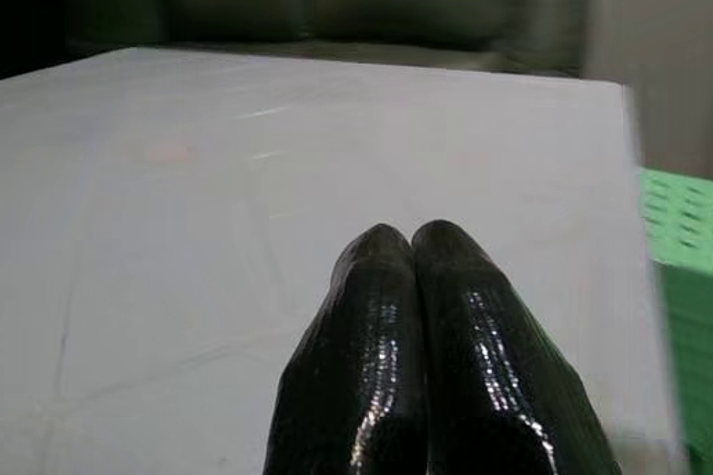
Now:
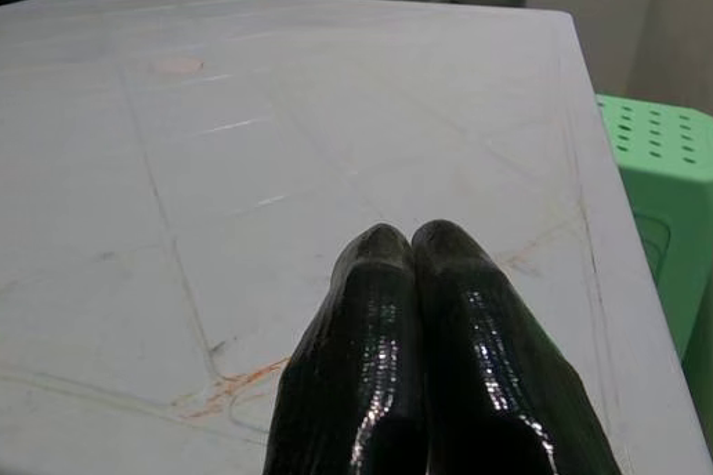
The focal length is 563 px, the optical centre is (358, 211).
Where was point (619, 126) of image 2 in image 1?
[684, 214]
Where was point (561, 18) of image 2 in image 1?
[613, 91]
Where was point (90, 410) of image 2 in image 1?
out of view
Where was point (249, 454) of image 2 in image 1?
out of view
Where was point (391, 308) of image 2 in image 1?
on the gripper
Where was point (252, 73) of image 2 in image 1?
[241, 166]
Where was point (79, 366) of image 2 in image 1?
out of view
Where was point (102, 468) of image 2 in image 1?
out of view
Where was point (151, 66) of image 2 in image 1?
[140, 154]
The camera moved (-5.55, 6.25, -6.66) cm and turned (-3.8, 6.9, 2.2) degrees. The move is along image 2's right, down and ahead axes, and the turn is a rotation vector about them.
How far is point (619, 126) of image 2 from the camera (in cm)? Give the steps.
Match in image 1: (684, 214)
Lens distortion: small
Without the rotation = (684, 214) rotated by (3.8, -6.9, -2.2) degrees = (599, 167)
Parallax in y = 167 - 126 = 41 px
Pixels from centre = 167 - 211 = -44 px
Depth = (focal length * move down - pixels from centre * move ahead) / parallax = (563 * 6.25 - (-44) * (-6.66)) / 41 = (3518.75 - 293.04) / 41 = 3225.71 / 41 = 78.7 cm
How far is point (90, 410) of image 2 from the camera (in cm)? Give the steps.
Match in image 1: out of view, so can't triangulate
Estimated depth: about 19.0 cm
